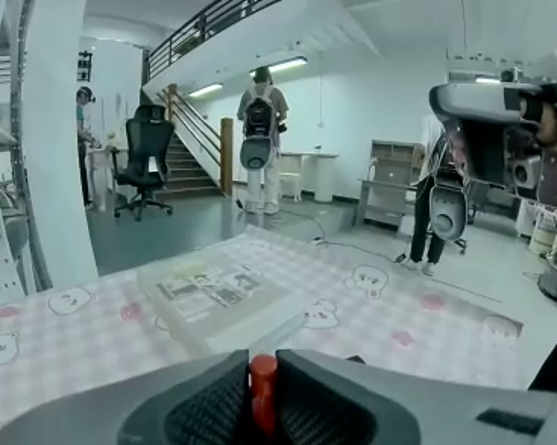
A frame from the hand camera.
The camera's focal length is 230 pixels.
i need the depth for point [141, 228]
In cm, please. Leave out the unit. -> 185.8
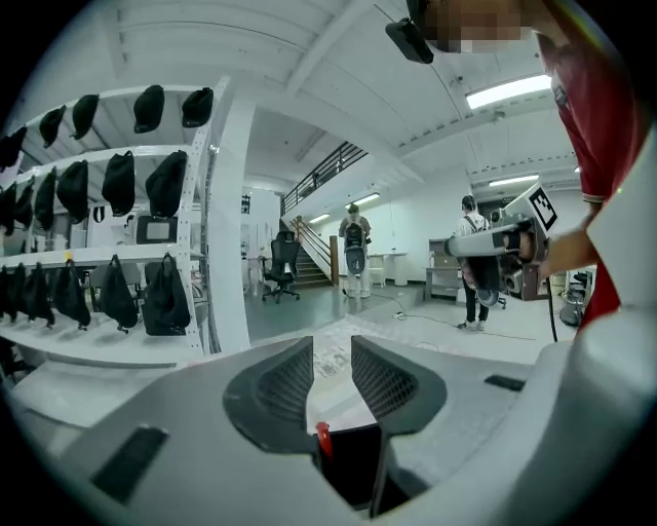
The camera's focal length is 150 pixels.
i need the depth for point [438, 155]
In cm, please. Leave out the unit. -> 229.0
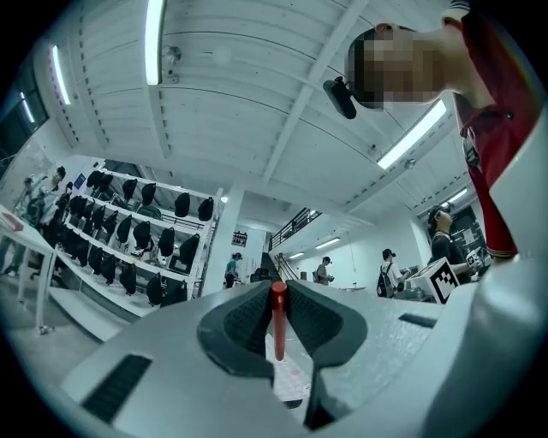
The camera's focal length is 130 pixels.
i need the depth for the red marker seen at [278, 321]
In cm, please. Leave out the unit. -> 9.6
